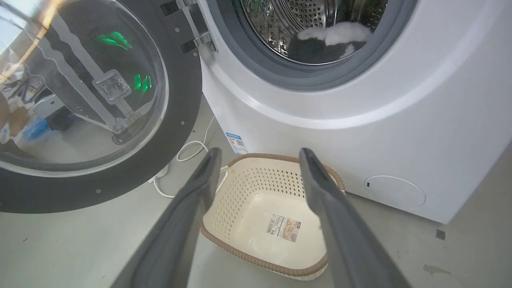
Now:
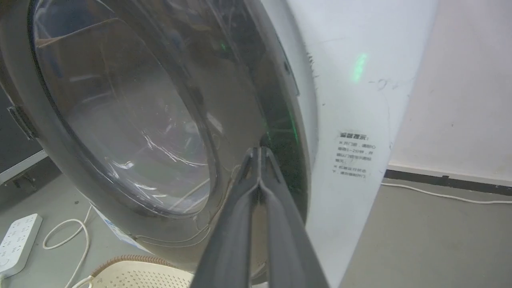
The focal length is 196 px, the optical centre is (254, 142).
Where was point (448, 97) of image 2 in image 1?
out of view
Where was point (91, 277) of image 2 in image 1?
[227, 166]
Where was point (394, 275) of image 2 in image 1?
out of view
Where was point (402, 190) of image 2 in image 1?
out of view
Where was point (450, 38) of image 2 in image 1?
out of view
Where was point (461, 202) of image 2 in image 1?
out of view
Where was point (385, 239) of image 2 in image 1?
out of view
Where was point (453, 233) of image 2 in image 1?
out of view
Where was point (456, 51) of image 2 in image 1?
out of view
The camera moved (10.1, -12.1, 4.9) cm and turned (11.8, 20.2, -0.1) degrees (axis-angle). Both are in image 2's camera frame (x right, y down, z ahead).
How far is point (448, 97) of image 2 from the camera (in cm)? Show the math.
Match in image 1: out of view, so can't triangulate
Estimated depth ≈ 55.4 cm
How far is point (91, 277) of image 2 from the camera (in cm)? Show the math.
Match in image 1: (227, 166)
Lens distortion: too large to triangulate
Estimated depth ≈ 39.9 cm
